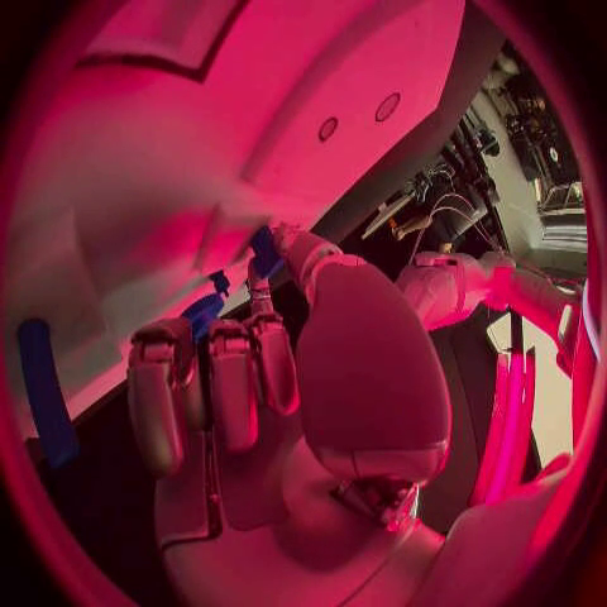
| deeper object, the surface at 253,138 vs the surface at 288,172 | surface at 288,172 |
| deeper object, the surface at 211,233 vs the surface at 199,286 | surface at 199,286 |
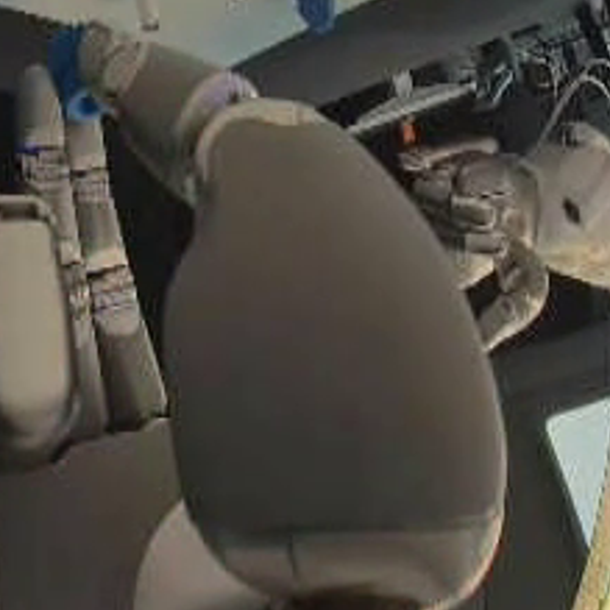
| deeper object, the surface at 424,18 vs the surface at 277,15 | surface at 424,18 |
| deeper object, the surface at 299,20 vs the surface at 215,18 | surface at 299,20 |
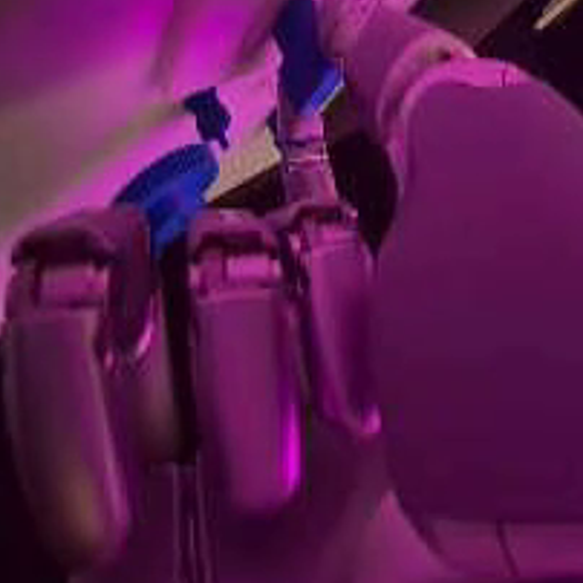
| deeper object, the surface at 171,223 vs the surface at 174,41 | surface at 171,223 |
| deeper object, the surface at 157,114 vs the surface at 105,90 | surface at 157,114 |
